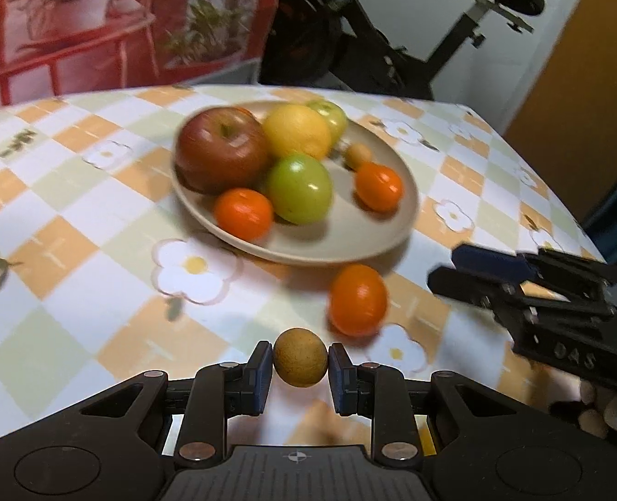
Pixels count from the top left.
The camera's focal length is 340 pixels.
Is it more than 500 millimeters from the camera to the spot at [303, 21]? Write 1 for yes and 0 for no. 1
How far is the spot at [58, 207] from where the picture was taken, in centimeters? 21.1 centimeters.
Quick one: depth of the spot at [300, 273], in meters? Depth: 0.227 meters.
